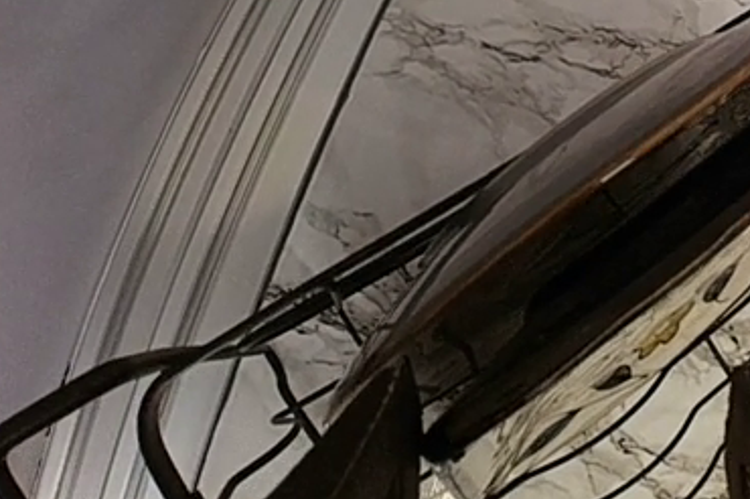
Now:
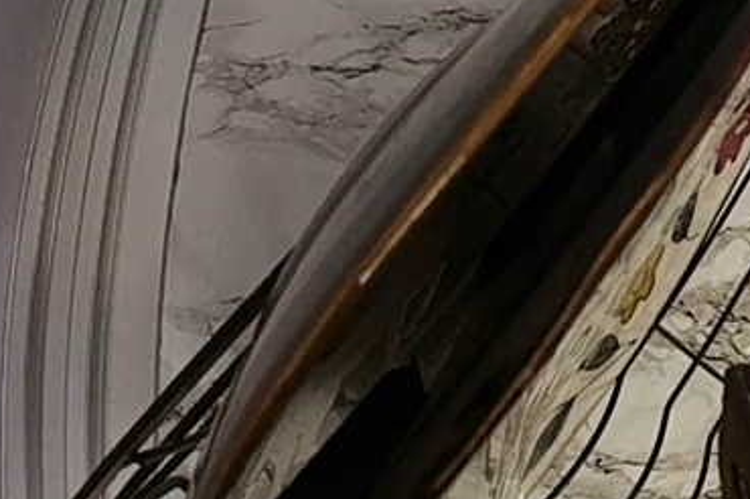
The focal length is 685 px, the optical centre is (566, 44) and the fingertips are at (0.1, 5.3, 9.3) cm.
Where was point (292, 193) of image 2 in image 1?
[440, 142]
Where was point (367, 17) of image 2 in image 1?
[539, 15]
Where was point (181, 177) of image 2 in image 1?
[348, 101]
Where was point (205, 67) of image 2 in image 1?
[393, 18]
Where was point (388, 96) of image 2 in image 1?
[539, 85]
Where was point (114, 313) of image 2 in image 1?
[253, 196]
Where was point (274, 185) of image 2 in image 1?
[426, 131]
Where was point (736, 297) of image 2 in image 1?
out of view
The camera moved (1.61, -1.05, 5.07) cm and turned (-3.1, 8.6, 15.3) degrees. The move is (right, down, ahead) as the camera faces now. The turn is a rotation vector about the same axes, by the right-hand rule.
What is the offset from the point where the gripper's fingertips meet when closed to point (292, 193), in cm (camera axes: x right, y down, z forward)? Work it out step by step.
In image 1: (440, 142)
Lens distortion: too large to triangulate
Estimated depth ~ 25.1 cm
Right of the camera ~ -10.8 cm
Down from the camera ~ 5.9 cm
From the fingertips = (right, down, depth) - fingertips = (-10.8, 5.9, 25.1) - (0.1, 5.3, 9.3) = (-10.9, 0.6, 15.8) cm
Would the fingertips close on that exact spot? no
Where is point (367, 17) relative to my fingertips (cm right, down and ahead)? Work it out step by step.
In image 1: (539, 15)
Lens distortion: too large to triangulate
Estimated depth ~ 29.3 cm
Right of the camera ~ -8.7 cm
Down from the camera ~ -1.2 cm
From the fingertips = (right, down, depth) - fingertips = (-8.7, -1.2, 29.3) - (0.1, 5.3, 9.3) = (-8.8, -6.5, 20.0) cm
Would the fingertips close on that exact spot? no
